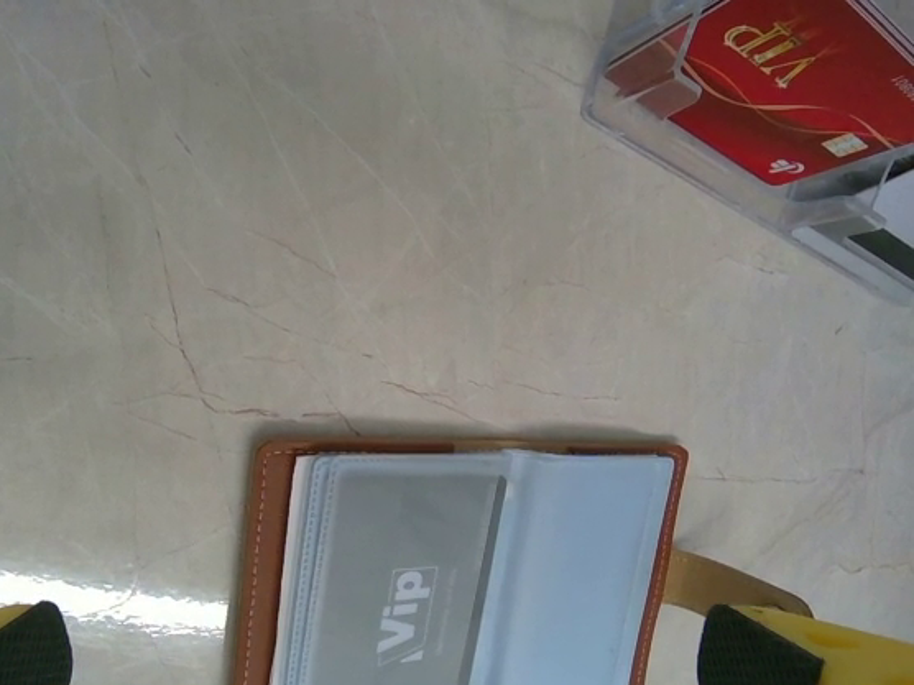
- Sweeping your gaze up the frame from its lower edge, which would you notice first, the grey credit card at pixel (x=405, y=565) or the red card at pixel (x=806, y=81)?
= the grey credit card
- If a robot correctly reported which side of the red card at pixel (x=806, y=81) the grey credit card at pixel (x=405, y=565) is on, what did it report, right or left?
= left
- A caption banner slides in from one edge of the photo. From which edge, bottom or top, must it come to cover the grey credit card at pixel (x=405, y=565) before the red card at pixel (x=806, y=81)?
= bottom
- Scanning the picture left to right like English text, which would you reach first, the red card at pixel (x=806, y=81) or the grey credit card at pixel (x=405, y=565)?
= the grey credit card
